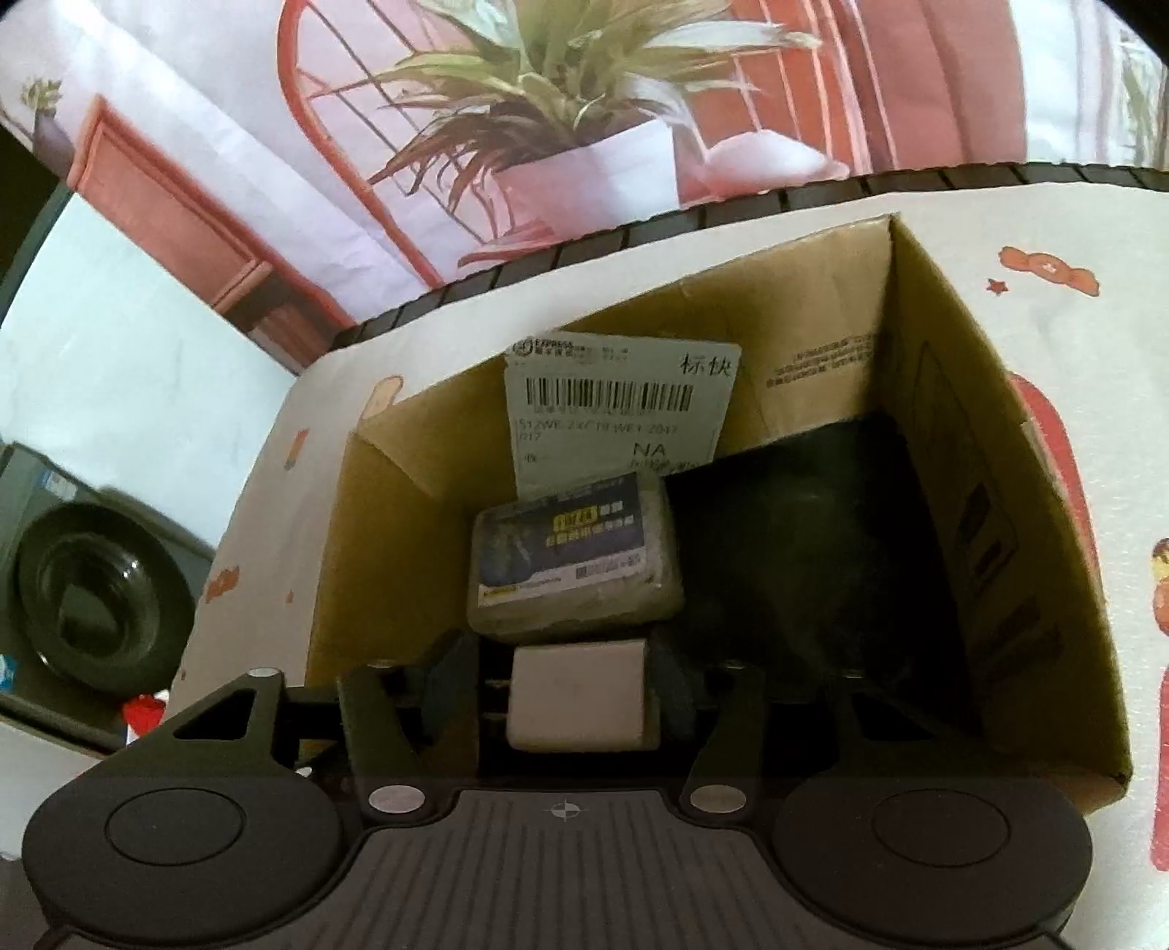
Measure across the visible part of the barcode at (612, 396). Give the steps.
True size ≈ 5.6 cm
Opposite edges: (527, 392), (690, 401)
Apparent size = √((690 − 527)² + (401 − 392)²) = 163 px
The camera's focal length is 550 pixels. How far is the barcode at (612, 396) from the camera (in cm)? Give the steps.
Distance from the camera = focal length × true size / apparent size = 550 × 5.6 / 163 = 18.9 cm
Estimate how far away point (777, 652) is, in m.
0.168
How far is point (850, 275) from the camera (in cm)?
13.4
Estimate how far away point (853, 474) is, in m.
0.176
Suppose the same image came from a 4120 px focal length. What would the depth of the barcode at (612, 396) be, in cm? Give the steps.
Distance from the camera = focal length × true size / apparent size = 4120 × 5.6 / 163 = 141.5 cm
